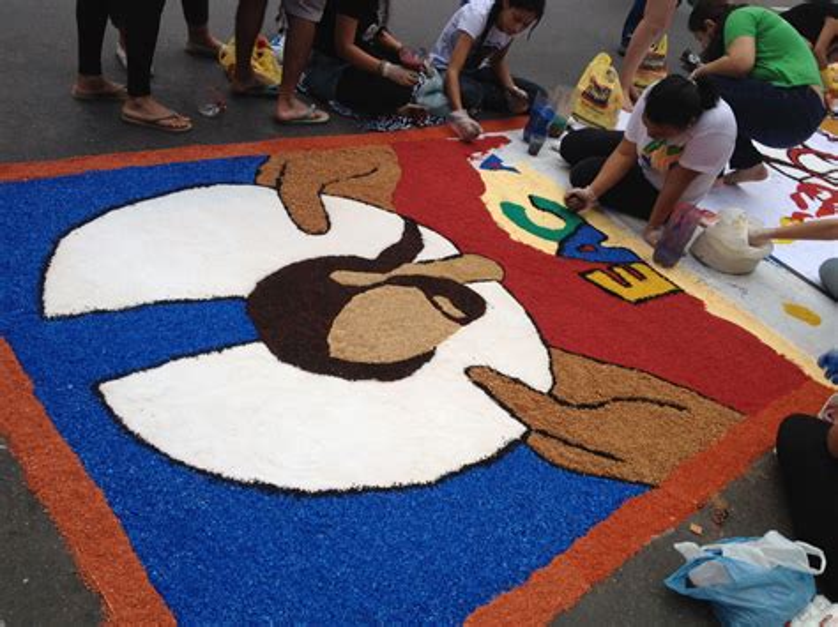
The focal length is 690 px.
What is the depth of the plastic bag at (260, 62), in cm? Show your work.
Edge pixels: (219, 60), (281, 60)
Physical size ≈ 29.1 cm
Apparent size = 281 − 219 = 62 px
Distance from the camera = focal length × physical size / apparent size = 690 × 29.1 / 62 = 323.9 cm
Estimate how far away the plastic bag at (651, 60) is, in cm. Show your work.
Edge pixels: (666, 33), (635, 88)
Physical size ≈ 41.4 cm
Apparent size = √((666 − 635)² + (88 − 33)²) = 63 px
Distance from the camera = focal length × physical size / apparent size = 690 × 41.4 / 63 = 453.4 cm
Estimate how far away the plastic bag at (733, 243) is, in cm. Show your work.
Edge pixels: (752, 219), (709, 268)
Physical size ≈ 25.7 cm
Apparent size = √((752 − 709)² + (268 − 219)²) = 65 px
Distance from the camera = focal length × physical size / apparent size = 690 × 25.7 / 65 = 272.8 cm
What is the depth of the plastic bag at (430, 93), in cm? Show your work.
Edge pixels: (431, 68), (442, 118)
Physical size ≈ 24.5 cm
Apparent size = √((442 − 431)² + (118 − 68)²) = 51 px
Distance from the camera = focal length × physical size / apparent size = 690 × 24.5 / 51 = 331.5 cm
